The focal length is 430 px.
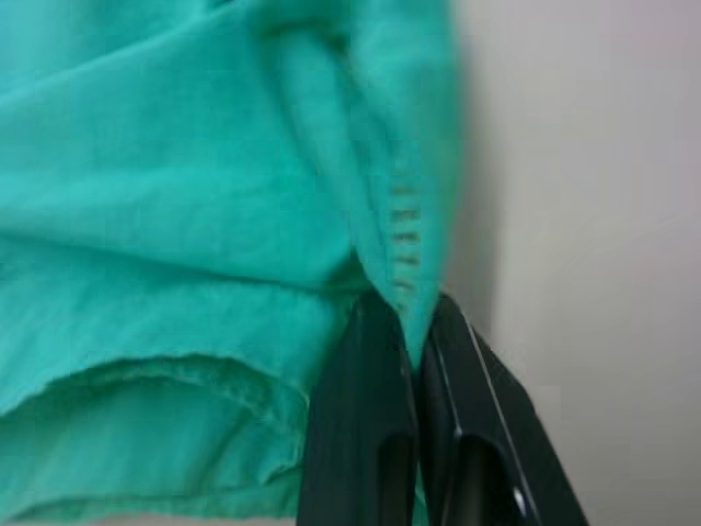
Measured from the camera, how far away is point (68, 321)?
9.6 centimetres

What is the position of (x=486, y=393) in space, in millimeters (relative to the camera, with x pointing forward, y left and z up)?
(62, -20, -19)

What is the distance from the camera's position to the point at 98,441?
0.090 meters

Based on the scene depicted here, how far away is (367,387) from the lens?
6.3 cm

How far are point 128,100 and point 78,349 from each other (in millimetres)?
55

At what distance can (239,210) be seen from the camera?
90 mm

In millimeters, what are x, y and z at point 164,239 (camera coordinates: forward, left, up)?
(90, 39, 5)

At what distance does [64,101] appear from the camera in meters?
0.098

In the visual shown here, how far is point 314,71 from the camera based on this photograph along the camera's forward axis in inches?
3.43

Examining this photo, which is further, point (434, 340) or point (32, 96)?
point (32, 96)

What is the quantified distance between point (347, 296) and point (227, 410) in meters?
0.033

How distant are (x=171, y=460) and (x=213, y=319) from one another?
3.0 cm

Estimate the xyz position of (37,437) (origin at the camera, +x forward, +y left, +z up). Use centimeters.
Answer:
(9.2, 6.7, -3.8)

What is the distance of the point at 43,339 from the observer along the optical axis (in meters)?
0.095

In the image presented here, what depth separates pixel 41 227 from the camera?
0.096 meters

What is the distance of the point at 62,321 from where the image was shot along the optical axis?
0.096 metres

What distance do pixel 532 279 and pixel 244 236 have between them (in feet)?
0.193

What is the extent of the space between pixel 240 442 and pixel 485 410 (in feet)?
0.165

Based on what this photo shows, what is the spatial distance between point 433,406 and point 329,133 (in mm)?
54
